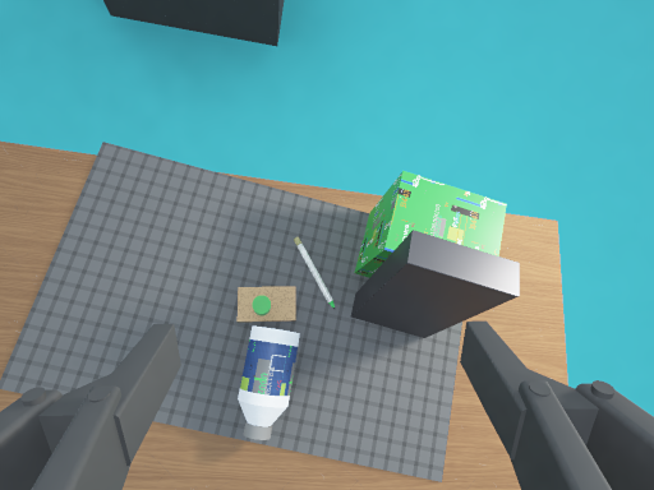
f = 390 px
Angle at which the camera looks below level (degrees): 74
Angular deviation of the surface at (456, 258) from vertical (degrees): 80
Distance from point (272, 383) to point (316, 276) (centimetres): 14
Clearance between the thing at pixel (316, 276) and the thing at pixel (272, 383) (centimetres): 6
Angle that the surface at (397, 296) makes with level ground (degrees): 80
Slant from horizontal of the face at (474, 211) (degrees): 0
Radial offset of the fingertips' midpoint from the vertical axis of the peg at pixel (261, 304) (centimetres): 5
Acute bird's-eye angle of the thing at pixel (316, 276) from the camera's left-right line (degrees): 61
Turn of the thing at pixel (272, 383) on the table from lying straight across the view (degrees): 81
